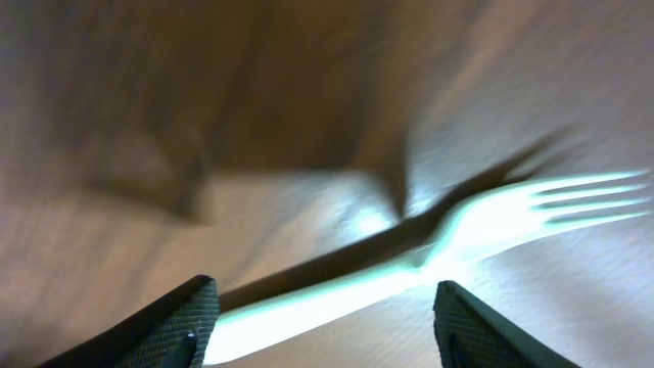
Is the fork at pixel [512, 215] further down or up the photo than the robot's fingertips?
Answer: In the photo, the fork at pixel [512, 215] appears further up.
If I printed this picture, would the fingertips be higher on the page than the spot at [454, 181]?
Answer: No.
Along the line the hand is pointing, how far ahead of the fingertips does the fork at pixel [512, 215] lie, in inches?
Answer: 1.0 inches in the pointing direction.
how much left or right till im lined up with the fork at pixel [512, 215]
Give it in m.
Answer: Close to 0.064 meters to the right.
